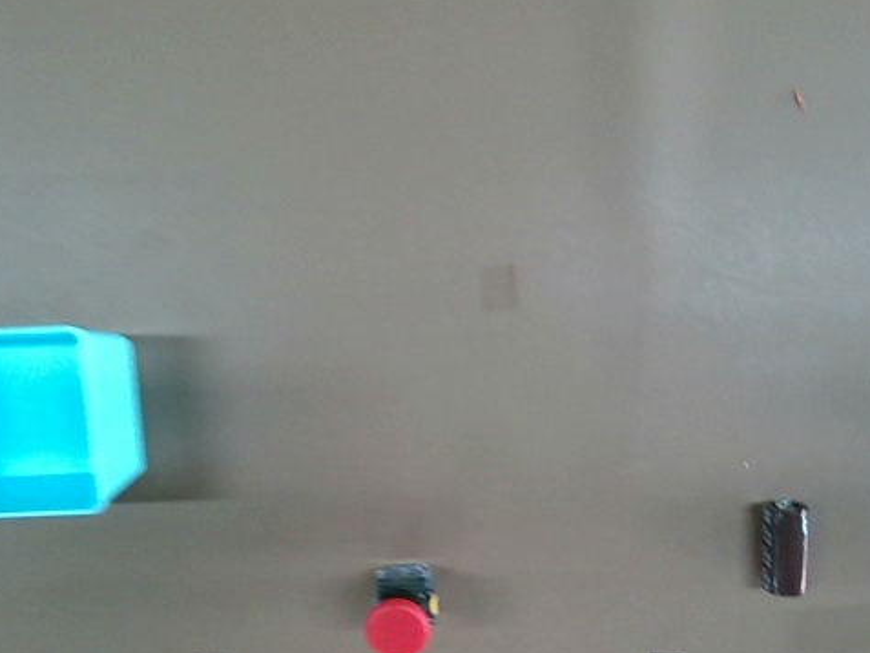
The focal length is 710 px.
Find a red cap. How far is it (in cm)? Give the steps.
Position in the image: (396, 622)
Edge pixels: (365, 629), (431, 629)
Size in pixels = 431 - 365 = 66 px
True size ≈ 3.9 cm
Depth = focal length * true size / size in pixels = 710 * 3.9 / 66 = 42.0 cm
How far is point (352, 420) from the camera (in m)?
0.477
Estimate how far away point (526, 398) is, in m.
0.480
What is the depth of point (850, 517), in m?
0.502
